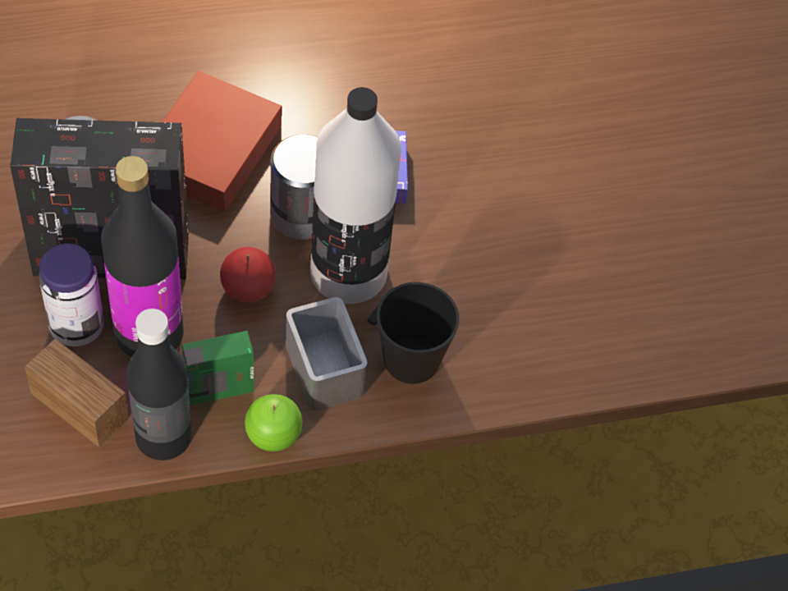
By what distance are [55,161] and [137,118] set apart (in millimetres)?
309

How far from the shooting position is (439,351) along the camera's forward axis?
1.80 meters

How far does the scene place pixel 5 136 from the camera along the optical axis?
79.20 inches

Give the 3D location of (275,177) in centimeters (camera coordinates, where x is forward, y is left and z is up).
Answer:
(188.2, 13.1, 13.0)

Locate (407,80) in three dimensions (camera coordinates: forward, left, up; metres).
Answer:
(2.098, -0.017, 0.266)

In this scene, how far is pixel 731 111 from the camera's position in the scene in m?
2.11

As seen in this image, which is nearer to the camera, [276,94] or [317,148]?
[317,148]

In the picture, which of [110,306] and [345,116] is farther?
[110,306]

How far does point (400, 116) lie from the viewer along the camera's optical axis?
2.07m

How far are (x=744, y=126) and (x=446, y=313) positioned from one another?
507 millimetres

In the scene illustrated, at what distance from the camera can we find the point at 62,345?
70.81 inches

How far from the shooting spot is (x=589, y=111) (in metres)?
2.09

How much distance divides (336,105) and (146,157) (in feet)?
1.24

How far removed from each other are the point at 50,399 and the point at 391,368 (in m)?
0.37

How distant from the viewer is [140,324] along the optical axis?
161.7 centimetres

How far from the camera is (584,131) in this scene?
2073 millimetres

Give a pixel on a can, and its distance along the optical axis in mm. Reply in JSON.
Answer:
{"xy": [293, 185], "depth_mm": 1870}

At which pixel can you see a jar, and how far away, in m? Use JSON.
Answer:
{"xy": [71, 295], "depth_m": 1.776}

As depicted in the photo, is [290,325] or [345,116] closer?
[345,116]
